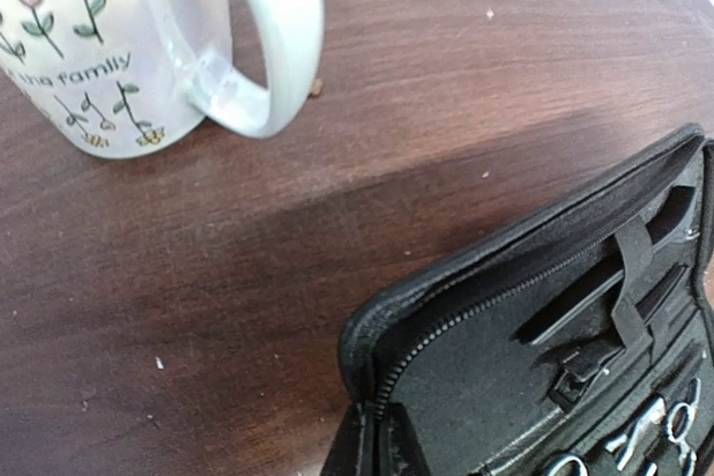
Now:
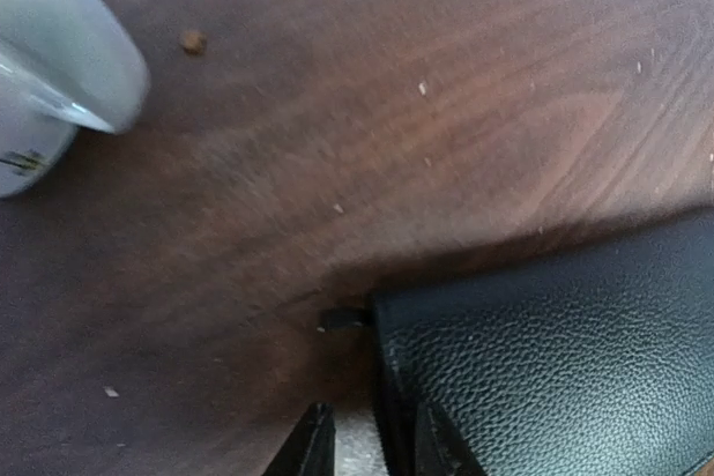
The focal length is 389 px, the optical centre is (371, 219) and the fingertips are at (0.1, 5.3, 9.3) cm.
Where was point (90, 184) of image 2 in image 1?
[196, 175]
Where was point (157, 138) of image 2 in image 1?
[269, 157]
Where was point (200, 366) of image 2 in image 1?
[257, 359]
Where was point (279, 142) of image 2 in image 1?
[370, 190]
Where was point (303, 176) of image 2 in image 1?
[384, 220]
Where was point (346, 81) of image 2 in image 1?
[430, 156]
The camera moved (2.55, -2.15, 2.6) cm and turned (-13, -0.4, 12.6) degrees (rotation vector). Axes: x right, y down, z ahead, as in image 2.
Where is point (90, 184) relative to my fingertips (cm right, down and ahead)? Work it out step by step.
In image 1: (196, 175)
Lens distortion: too large to triangulate
Depth by eye ~ 11.5 cm
Right of the camera ~ -10.1 cm
Down from the camera ~ -1.3 cm
Offset = (right, down, depth) - fingertips = (-10.1, -1.3, 11.5) - (0.1, 5.3, 9.3) = (-10.2, -6.6, 2.2) cm
Is that point where the fingertips would close? no
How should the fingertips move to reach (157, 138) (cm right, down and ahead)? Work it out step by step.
In image 1: (269, 157)
Lens distortion: too large to triangulate
Depth by eye ~ 12.1 cm
Right of the camera ~ -7.5 cm
Down from the camera ~ -2.9 cm
Offset = (right, down, depth) - fingertips = (-7.5, -2.9, 12.1) - (0.1, 5.3, 9.3) = (-7.6, -8.2, 2.8) cm
Is that point where the fingertips would close? no
